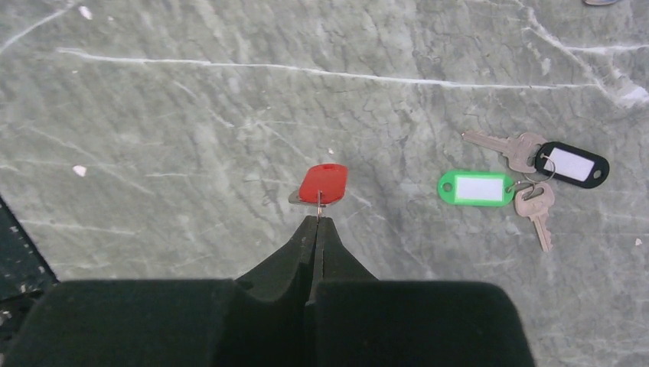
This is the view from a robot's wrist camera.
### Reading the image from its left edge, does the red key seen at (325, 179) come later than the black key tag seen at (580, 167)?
no

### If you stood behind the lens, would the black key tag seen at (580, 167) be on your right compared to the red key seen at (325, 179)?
yes

